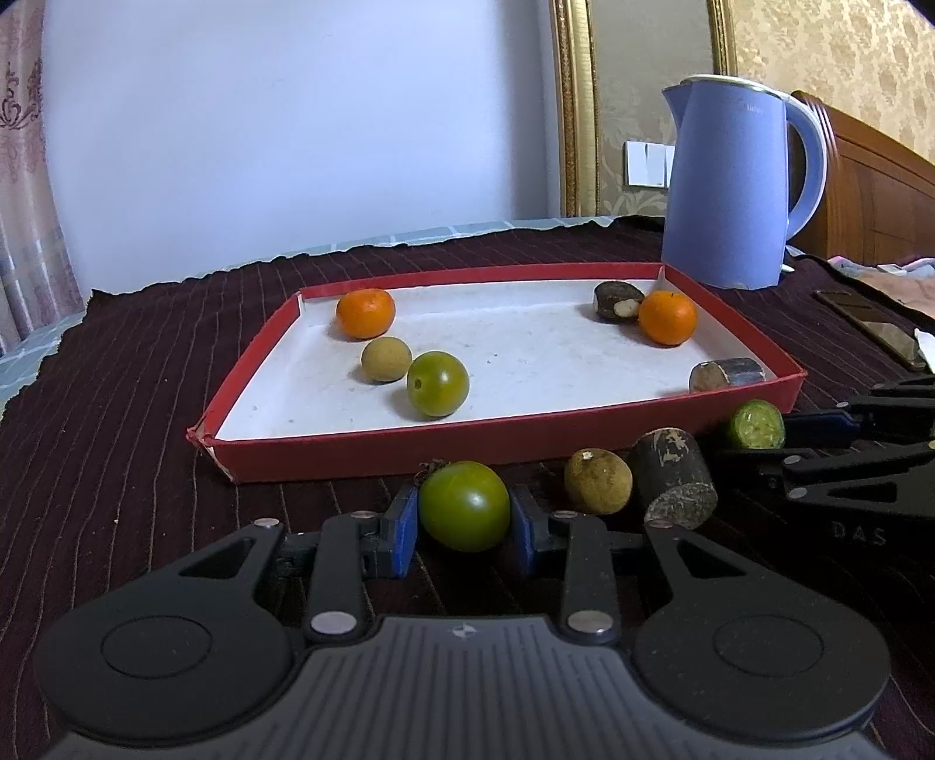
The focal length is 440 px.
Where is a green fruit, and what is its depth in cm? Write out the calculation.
Position in the image: (462, 500)
Edge pixels: (464, 461), (464, 551)
Apparent size = 551 - 461 = 90 px
True size ≈ 3.0 cm
Depth = focal length * true size / apparent size = 440 * 3.0 / 90 = 14.7 cm
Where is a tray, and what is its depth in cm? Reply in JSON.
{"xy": [563, 381], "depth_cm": 25.7}
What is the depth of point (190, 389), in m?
0.282
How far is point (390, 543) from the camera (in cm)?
10.4
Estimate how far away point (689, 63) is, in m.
0.606
